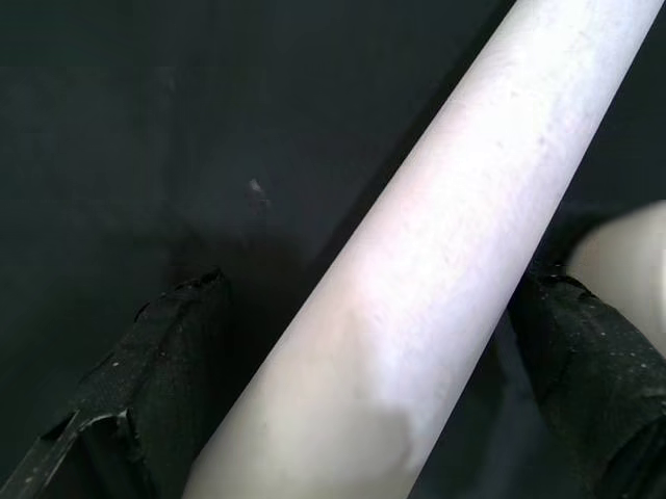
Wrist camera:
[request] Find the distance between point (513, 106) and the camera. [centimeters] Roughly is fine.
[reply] 9
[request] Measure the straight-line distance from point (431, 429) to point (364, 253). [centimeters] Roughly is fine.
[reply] 4
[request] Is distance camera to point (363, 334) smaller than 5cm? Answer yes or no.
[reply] No
